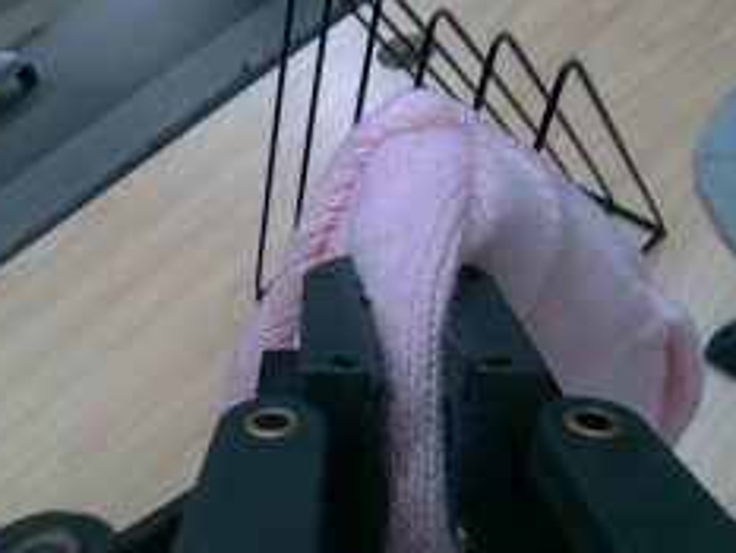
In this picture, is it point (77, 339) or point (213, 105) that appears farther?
point (213, 105)

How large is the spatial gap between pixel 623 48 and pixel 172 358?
38.9 cm

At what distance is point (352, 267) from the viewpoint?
0.342 feet

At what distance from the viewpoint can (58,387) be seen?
1.371 feet

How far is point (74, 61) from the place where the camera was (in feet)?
5.86

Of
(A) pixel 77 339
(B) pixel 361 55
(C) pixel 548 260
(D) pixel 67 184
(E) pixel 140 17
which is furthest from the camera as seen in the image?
(E) pixel 140 17

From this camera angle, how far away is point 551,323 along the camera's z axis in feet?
0.45

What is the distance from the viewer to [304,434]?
6.8 cm

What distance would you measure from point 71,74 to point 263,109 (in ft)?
4.71

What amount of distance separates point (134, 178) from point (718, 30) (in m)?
0.45

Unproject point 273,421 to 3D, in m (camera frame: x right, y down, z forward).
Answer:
(-0.010, 0.015, 0.072)

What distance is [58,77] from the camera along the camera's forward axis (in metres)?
1.75

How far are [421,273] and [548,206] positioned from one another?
3.7 cm

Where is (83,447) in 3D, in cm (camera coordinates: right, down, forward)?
(-16.6, 9.9, 38.9)

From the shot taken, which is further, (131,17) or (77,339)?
(131,17)

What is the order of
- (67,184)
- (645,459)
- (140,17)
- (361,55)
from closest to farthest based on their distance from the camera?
(645,459) < (361,55) < (67,184) < (140,17)

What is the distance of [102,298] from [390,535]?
1.362 feet

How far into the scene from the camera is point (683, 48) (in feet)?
1.64

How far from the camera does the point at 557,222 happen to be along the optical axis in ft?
0.40

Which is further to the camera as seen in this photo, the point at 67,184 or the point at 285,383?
the point at 67,184

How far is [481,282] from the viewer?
0.325 ft

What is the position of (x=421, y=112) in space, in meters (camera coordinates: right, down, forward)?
(0.009, -0.028, 0.118)

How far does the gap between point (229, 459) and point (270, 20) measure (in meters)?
1.80
